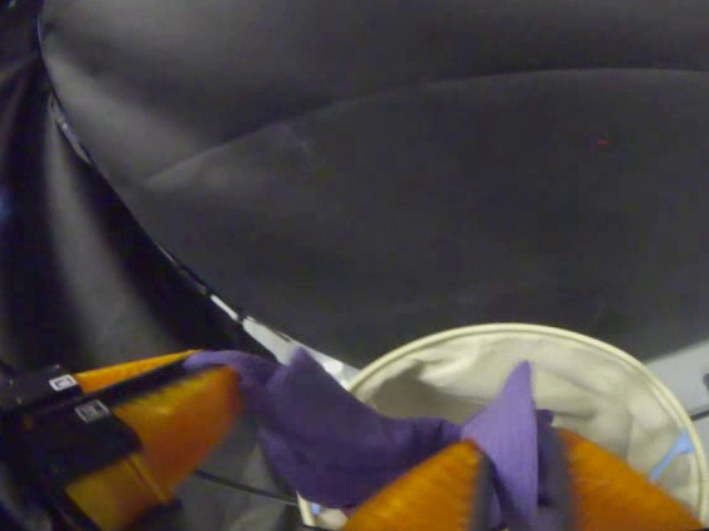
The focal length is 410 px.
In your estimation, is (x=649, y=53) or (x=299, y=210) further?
(x=299, y=210)

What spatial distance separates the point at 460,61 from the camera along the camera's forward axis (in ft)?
1.013

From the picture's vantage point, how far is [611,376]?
0.339m

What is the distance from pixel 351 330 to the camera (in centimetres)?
65.5

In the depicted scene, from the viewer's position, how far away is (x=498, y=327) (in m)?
0.377

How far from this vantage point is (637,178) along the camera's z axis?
34.3 centimetres

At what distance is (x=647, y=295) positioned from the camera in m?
0.482

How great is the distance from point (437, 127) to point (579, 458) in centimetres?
34.3

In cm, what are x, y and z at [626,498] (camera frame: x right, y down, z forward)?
(6.5, 7.4, 7.4)

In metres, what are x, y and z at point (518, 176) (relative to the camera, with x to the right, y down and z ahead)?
(0.164, -0.106, 0.384)

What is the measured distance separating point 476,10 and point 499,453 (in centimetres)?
35.4

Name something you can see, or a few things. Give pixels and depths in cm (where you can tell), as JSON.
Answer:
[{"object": "hamper", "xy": [455, 370], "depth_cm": 41.4}, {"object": "purple garment", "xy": [341, 433]}]

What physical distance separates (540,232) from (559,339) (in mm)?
156

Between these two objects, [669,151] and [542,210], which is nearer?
[669,151]

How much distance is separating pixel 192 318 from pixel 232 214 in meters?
0.254

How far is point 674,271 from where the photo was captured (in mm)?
432

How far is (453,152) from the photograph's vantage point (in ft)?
1.249

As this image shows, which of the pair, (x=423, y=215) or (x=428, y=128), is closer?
(x=428, y=128)
